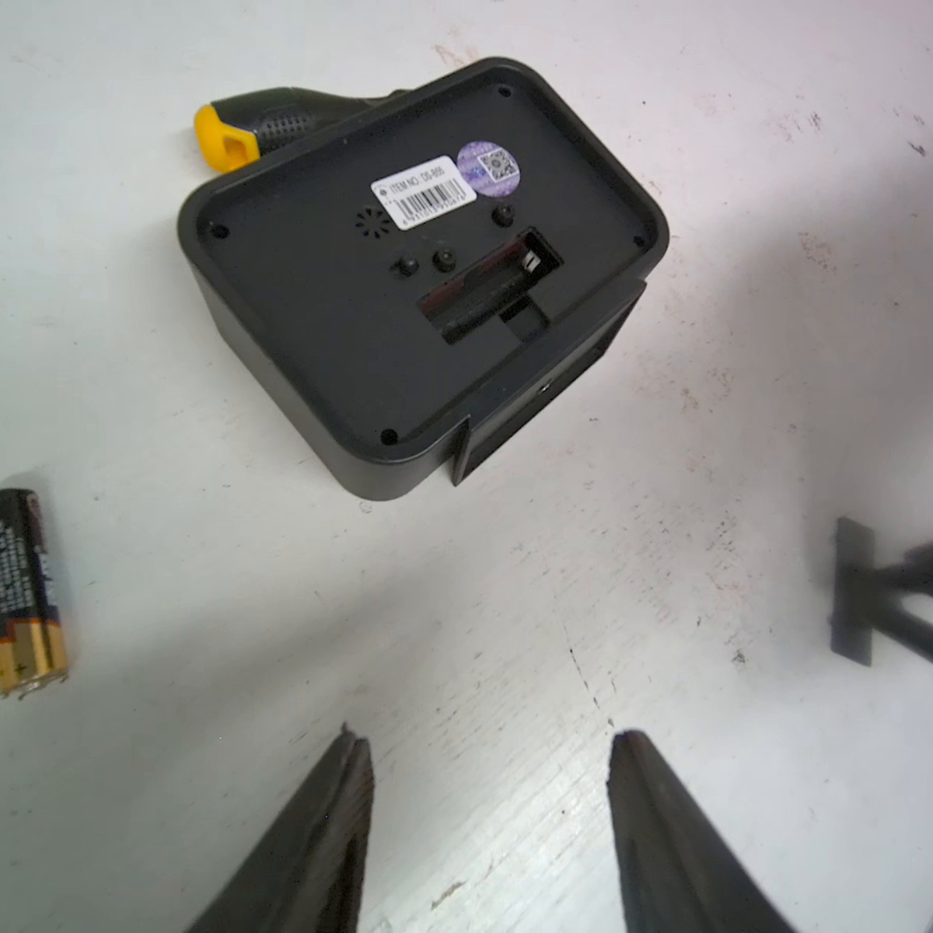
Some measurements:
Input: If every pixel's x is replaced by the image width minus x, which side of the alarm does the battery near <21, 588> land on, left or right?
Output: Right
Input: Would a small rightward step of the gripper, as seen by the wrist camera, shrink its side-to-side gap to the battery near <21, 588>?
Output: No
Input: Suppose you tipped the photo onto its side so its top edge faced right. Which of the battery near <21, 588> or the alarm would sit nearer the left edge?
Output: The battery
